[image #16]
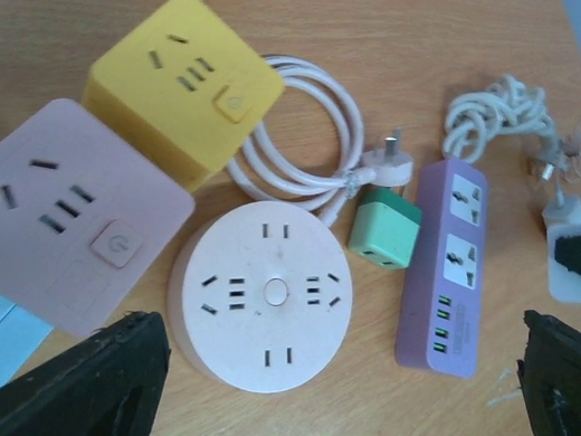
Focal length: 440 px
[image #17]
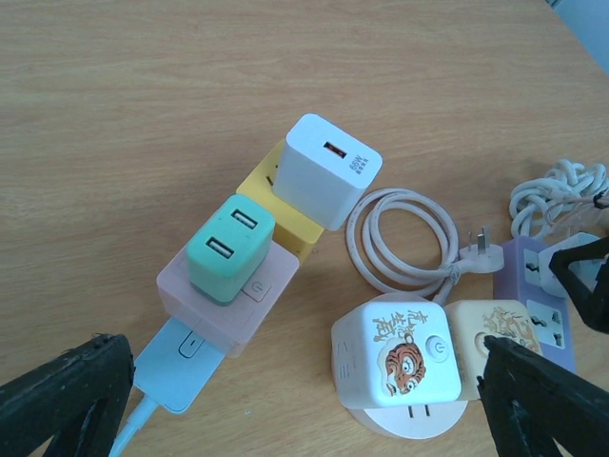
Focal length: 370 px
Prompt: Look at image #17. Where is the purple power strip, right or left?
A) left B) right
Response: B

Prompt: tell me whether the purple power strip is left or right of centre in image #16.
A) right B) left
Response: A

